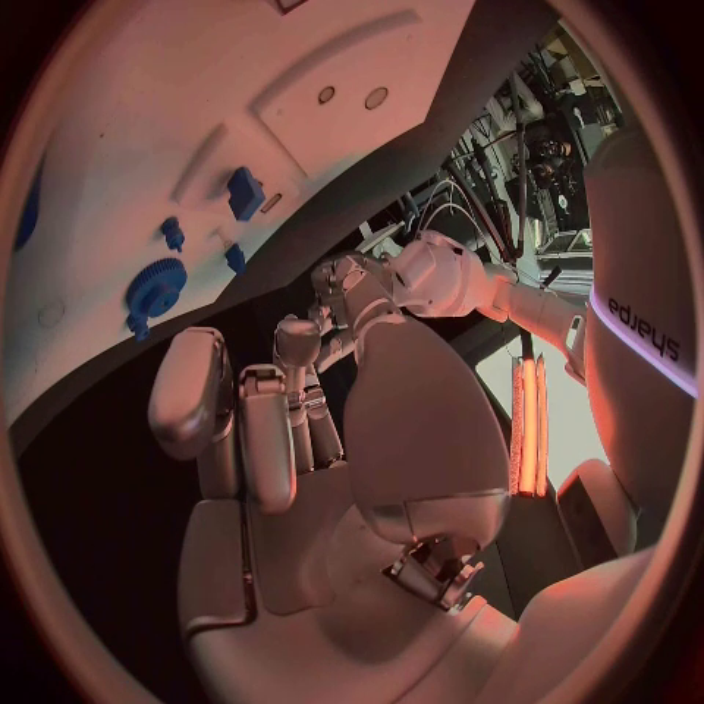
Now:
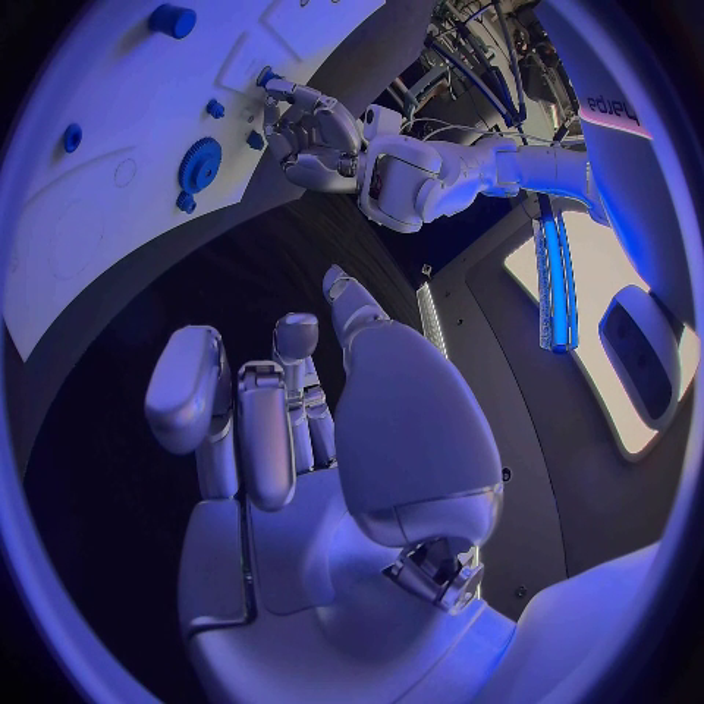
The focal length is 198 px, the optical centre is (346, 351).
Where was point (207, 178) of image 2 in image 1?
[164, 306]
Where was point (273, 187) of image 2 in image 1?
[256, 281]
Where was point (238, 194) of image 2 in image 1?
[211, 297]
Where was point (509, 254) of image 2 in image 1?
[481, 360]
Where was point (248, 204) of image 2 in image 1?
[225, 298]
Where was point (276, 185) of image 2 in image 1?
[260, 280]
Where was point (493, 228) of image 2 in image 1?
[468, 332]
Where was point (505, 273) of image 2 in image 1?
[475, 379]
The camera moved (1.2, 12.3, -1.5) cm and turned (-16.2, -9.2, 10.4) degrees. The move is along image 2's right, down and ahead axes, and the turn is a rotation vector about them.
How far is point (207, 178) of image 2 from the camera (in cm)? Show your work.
In image 1: (164, 306)
Lens distortion: too large to triangulate
Depth: about 17.0 cm
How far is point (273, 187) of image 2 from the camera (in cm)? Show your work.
In image 1: (256, 281)
Lens distortion: too large to triangulate
Depth: about 41.9 cm
